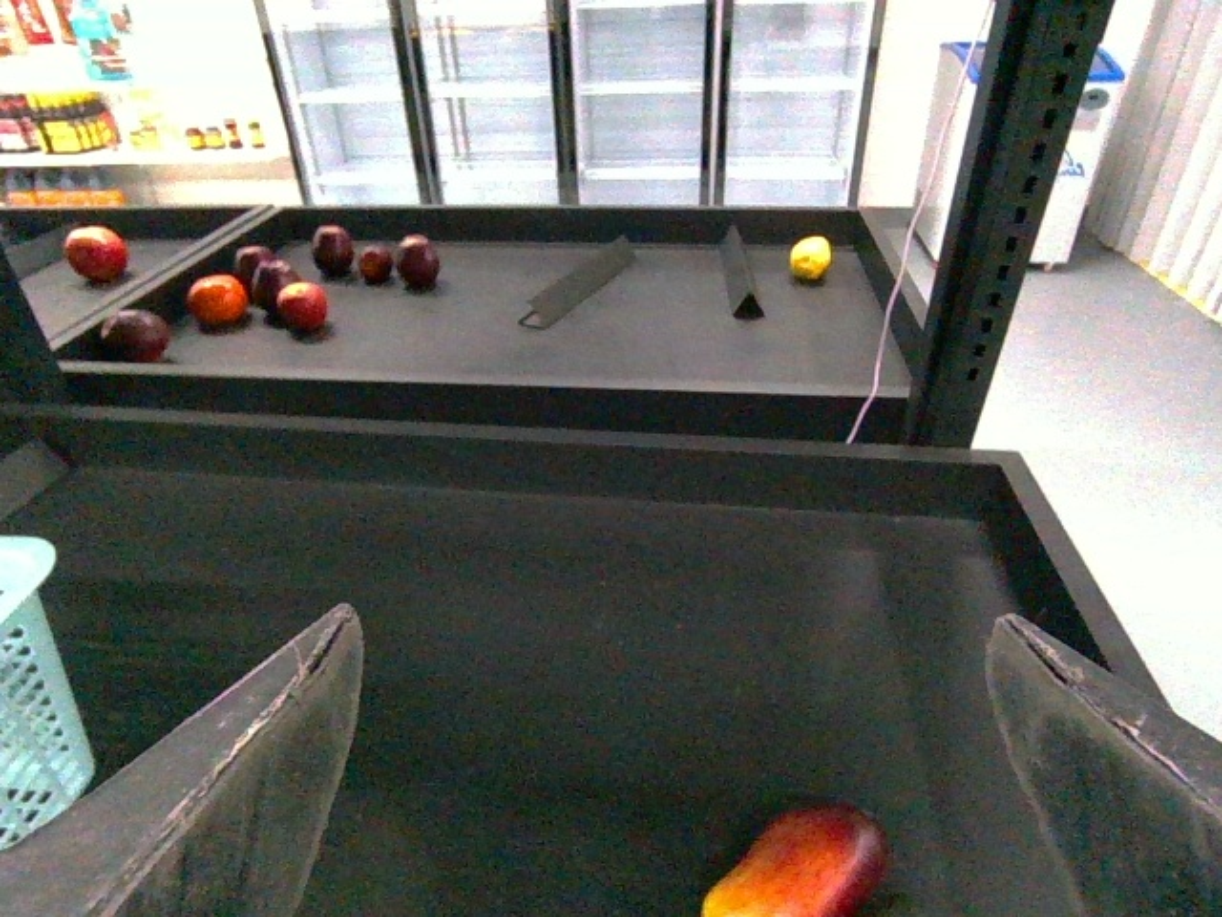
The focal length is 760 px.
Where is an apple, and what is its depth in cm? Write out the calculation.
Pixel: (96, 249)
Endpoints: (96, 226), (96, 281)
Size in the image = 281 − 226 = 55 px
Real size ≈ 10.1 cm
Depth = focal length × real size / size in the image = 760 × 10.1 / 55 = 139.6 cm
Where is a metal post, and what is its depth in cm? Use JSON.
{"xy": [1045, 39], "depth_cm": 57.0}
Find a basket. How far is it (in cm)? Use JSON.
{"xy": [44, 746], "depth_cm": 49.9}
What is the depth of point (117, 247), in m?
1.41
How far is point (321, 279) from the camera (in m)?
1.39
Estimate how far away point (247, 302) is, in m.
1.26
